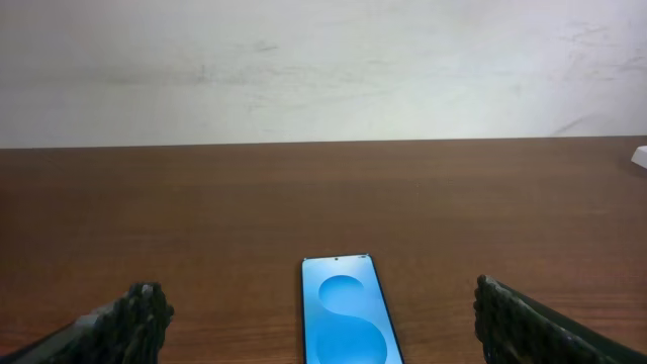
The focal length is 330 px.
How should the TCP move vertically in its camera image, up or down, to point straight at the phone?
Down.
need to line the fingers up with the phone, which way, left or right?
Right.
